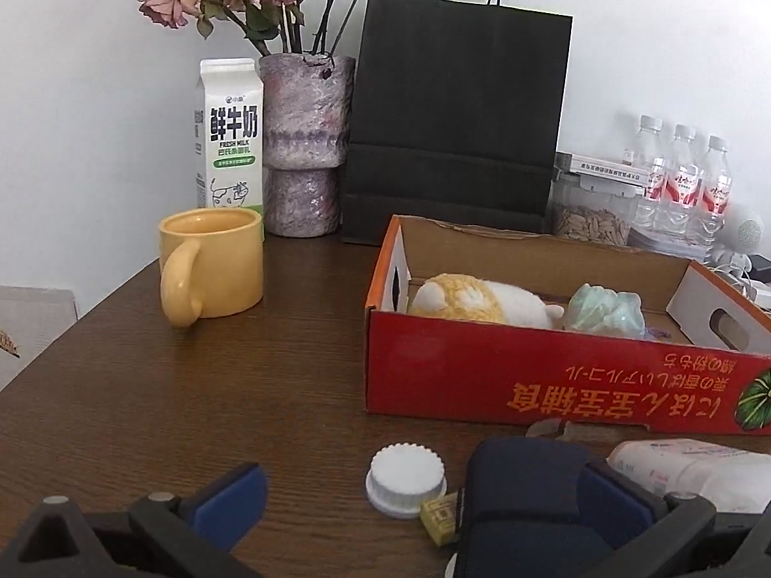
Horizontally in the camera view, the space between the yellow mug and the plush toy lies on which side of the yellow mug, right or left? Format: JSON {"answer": "right"}
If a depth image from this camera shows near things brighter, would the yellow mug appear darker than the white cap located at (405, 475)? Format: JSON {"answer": "yes"}
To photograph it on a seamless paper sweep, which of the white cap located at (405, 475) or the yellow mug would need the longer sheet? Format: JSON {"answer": "the yellow mug"}
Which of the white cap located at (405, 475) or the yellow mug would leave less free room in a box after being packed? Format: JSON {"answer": "the yellow mug"}
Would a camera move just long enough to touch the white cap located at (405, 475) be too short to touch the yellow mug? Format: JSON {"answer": "yes"}
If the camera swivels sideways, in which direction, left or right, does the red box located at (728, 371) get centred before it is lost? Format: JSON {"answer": "right"}
